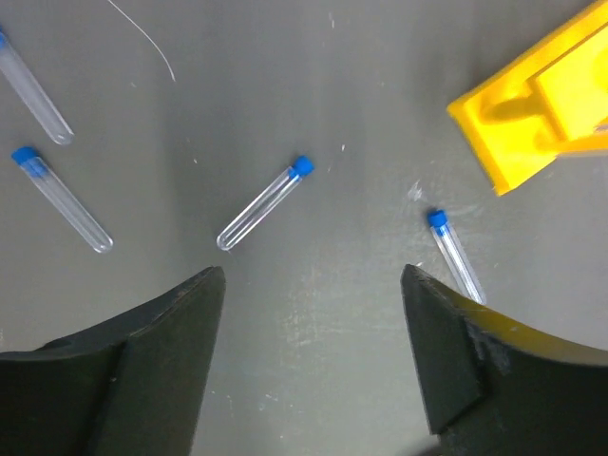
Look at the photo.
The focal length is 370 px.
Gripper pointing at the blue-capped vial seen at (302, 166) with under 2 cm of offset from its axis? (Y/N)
N

